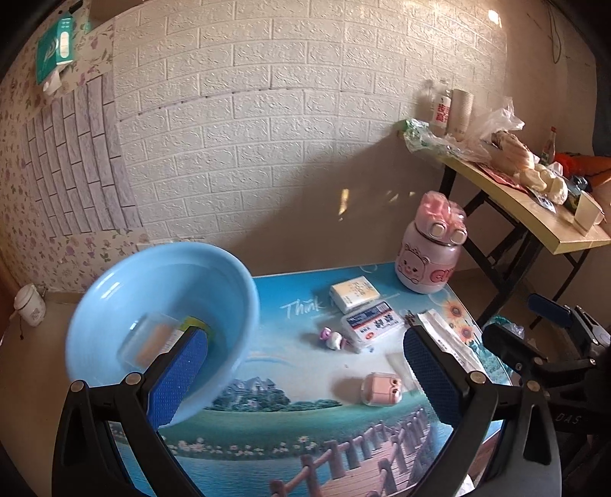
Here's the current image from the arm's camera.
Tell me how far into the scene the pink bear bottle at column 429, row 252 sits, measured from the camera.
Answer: 12.5 inches
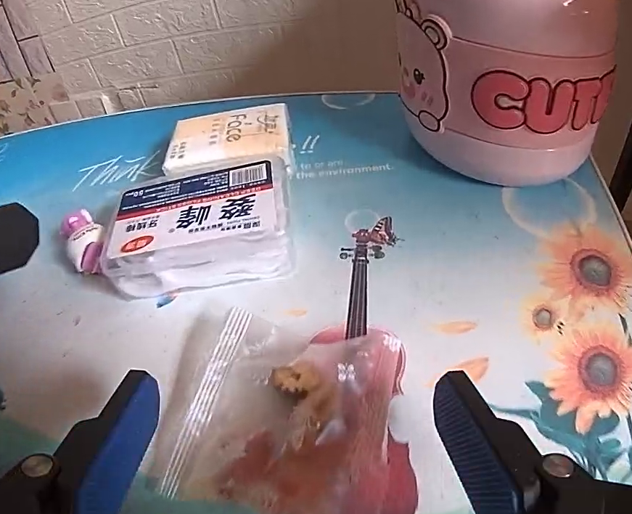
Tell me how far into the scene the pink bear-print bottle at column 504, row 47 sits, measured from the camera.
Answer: 5.6 inches
